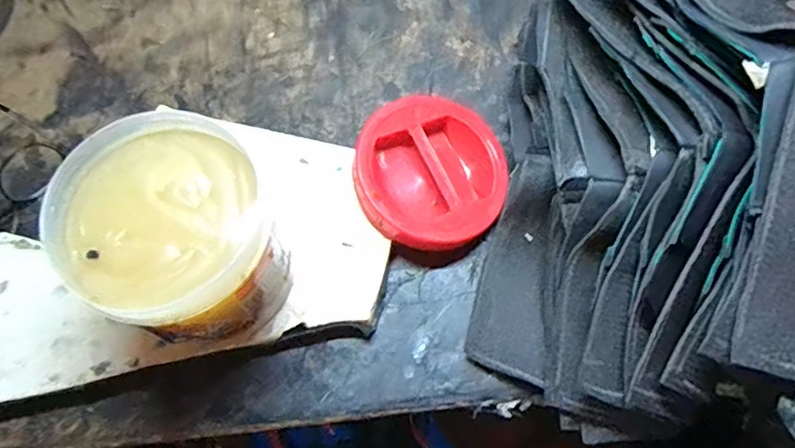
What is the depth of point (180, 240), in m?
0.33
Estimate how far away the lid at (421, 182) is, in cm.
45.4
